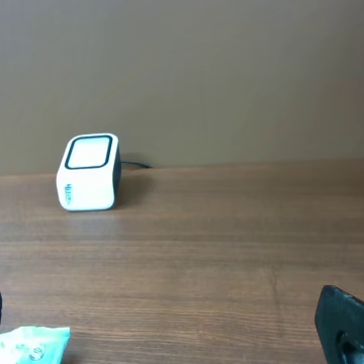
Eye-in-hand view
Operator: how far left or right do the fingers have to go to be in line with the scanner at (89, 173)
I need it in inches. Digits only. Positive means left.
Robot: +4.3
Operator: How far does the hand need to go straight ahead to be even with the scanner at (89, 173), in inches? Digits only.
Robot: 15.3
